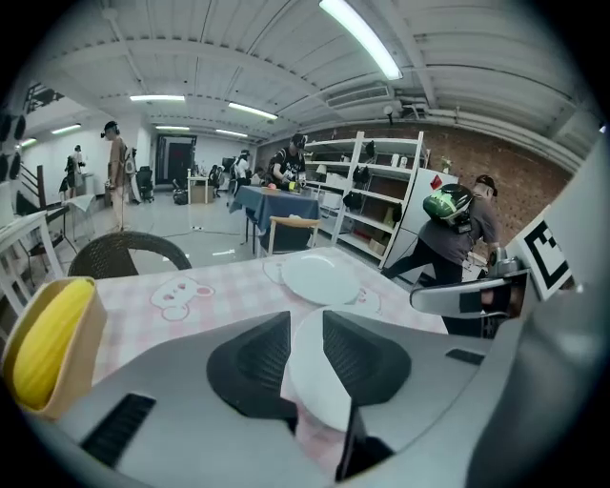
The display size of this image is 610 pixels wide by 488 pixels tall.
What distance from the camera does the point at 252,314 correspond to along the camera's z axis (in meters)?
0.173

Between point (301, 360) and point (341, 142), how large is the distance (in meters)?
3.083

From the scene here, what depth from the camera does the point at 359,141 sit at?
81.20 inches

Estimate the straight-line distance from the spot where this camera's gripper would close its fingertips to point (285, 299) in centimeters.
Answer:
11.2

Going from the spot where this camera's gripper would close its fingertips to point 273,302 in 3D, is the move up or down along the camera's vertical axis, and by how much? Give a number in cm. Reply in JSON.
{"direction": "down", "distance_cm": 3.7}

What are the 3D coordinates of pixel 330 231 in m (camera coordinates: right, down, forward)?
(0.507, -0.199, 2.780)

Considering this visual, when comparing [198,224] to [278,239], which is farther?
[198,224]

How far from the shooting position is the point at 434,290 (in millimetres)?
116

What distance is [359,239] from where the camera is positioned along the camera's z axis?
2.622 metres

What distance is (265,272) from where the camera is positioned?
262mm

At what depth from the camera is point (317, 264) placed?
0.322m

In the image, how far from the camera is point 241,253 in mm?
1762

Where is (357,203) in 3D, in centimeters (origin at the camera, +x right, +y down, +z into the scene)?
(88.0, -62.2, 224.6)

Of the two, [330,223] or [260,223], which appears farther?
[330,223]

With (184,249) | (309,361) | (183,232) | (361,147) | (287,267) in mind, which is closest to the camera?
(309,361)

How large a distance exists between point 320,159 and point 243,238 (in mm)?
2457

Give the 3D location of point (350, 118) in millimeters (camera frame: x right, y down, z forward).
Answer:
(1029, -2750, 2569)

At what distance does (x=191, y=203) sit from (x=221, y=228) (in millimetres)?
2285

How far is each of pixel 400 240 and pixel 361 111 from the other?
2.611 meters

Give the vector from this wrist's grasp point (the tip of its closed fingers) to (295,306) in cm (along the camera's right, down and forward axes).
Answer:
(-2.0, 4.3, 9.1)

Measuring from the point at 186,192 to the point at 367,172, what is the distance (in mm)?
4567

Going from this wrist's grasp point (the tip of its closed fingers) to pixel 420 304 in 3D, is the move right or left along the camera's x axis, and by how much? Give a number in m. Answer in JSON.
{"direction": "right", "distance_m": 0.120}

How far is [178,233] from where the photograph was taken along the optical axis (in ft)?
6.035

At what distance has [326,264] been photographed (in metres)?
0.330

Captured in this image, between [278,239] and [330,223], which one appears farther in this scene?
[330,223]

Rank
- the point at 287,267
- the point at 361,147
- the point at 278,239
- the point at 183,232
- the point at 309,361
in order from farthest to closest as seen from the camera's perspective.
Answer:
the point at 361,147, the point at 183,232, the point at 278,239, the point at 287,267, the point at 309,361

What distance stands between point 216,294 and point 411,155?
3.039 metres
